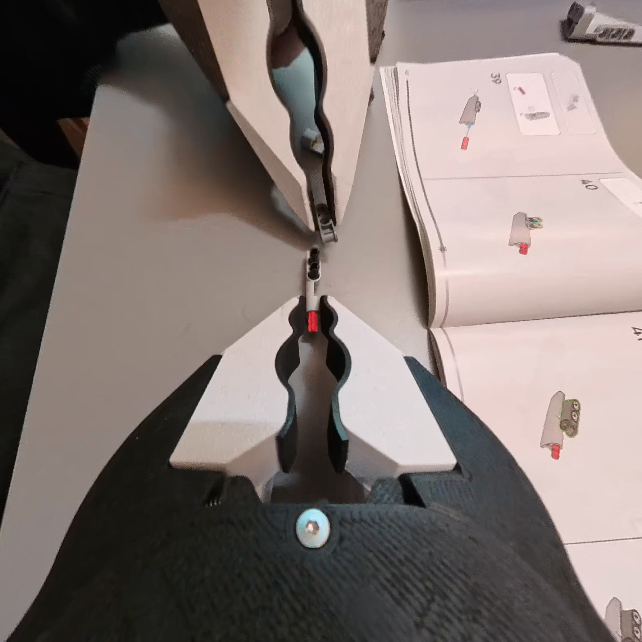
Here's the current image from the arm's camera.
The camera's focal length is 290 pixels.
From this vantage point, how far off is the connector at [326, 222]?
roughly 6.1 in

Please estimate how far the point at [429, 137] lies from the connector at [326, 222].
roughly 3.9 in

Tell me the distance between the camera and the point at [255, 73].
roughly 4.6 in

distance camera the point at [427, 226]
roughly 6.0 in

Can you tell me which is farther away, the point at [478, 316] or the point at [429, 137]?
the point at [429, 137]

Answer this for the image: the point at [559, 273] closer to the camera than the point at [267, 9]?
no

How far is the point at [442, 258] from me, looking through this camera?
roughly 5.7 in

